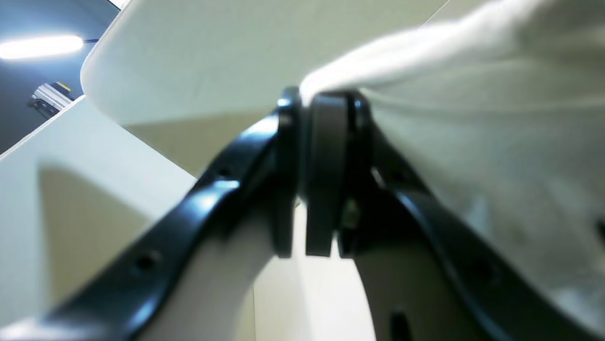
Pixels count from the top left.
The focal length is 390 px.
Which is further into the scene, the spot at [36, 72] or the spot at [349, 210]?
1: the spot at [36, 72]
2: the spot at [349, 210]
1
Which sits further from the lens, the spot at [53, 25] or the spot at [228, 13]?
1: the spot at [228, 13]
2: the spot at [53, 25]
2
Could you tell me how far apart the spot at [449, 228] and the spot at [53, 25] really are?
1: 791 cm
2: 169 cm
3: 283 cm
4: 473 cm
3
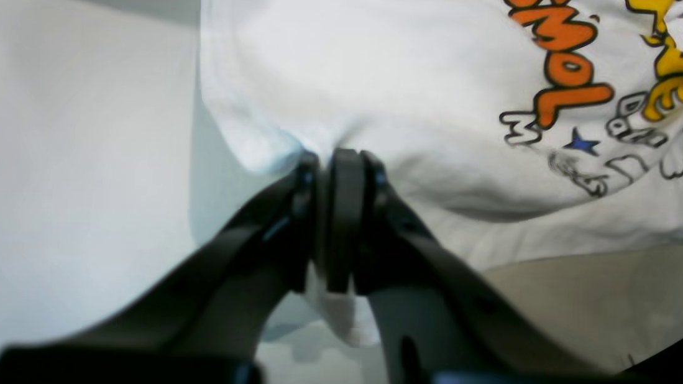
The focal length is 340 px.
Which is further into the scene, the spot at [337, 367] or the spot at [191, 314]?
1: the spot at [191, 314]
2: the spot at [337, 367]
2
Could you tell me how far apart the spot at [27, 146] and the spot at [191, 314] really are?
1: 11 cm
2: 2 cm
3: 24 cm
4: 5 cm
3
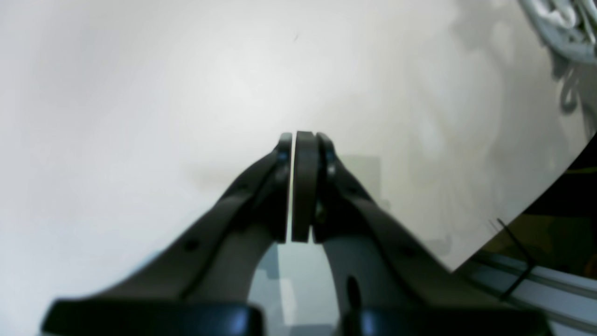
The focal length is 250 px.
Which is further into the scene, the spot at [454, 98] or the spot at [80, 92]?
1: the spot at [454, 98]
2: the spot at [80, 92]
1
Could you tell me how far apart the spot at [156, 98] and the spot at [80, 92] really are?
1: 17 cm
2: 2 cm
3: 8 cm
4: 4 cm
4
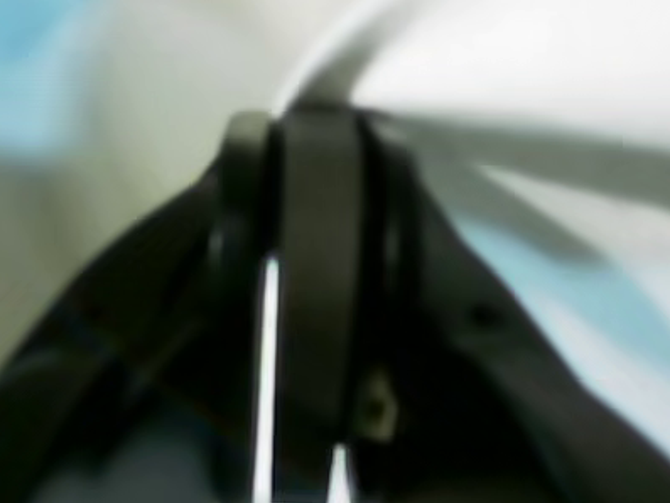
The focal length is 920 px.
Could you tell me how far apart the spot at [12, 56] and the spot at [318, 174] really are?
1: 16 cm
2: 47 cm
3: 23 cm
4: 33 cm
2
